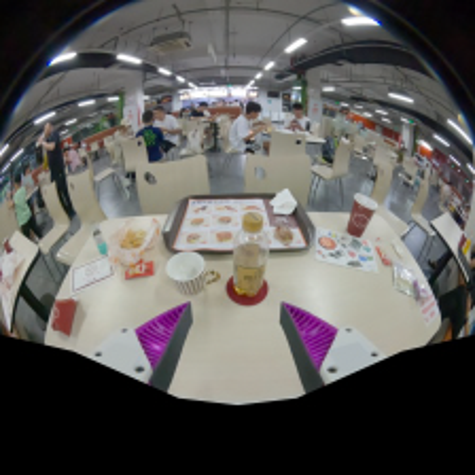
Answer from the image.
Not the length, the width: how wide is the bottle at x=251, y=244?
A. 0.7 inches
B. 2.1 inches
C. 1.2 inches
Answer:
B
Order the cup at x=187, y=270 and the bottle at x=251, y=244 by distance to the camera: which is closest?
A. the cup
B. the bottle
Answer:
B
